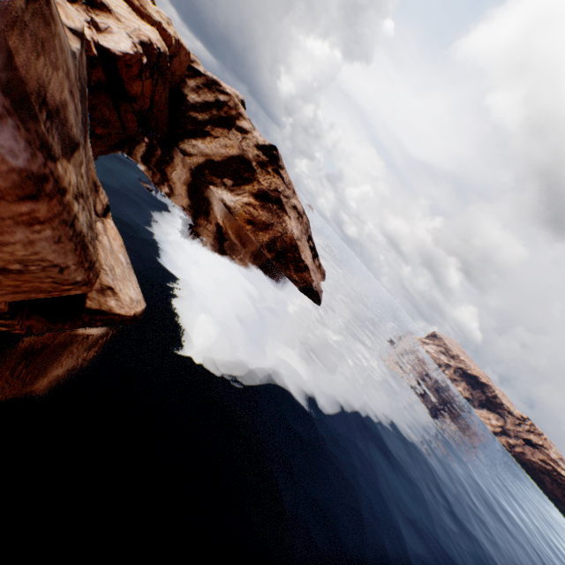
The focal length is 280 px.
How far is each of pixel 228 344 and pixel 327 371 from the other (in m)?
11.9

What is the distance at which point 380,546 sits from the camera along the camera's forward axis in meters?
14.1

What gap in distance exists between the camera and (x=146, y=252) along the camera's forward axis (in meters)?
15.9

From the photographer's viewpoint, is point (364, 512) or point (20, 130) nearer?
point (20, 130)

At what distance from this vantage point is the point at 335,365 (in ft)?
88.7

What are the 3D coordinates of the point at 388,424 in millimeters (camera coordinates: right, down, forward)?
(10344, 13777, 27469)

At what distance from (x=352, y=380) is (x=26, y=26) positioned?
29.4 meters

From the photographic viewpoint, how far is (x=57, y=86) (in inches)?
175

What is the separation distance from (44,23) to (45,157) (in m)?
1.85

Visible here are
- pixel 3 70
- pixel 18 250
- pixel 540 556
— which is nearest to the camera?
pixel 3 70

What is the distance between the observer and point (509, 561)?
90.1 ft

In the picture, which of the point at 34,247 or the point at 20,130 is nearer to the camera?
the point at 20,130

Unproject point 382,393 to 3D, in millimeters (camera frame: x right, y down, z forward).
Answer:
(11771, 13016, 33188)

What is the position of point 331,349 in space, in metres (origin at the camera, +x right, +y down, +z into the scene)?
(5.14, 6.99, 29.64)

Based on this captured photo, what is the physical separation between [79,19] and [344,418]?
23.6 m

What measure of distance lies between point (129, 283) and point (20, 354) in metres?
3.41

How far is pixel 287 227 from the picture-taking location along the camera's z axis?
119 ft

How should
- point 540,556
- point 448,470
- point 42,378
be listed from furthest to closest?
point 540,556 → point 448,470 → point 42,378

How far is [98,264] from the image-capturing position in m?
5.93

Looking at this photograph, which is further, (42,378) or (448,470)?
(448,470)

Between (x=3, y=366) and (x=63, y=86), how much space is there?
7.18 metres

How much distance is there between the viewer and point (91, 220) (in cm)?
579

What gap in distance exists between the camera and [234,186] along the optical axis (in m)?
36.9
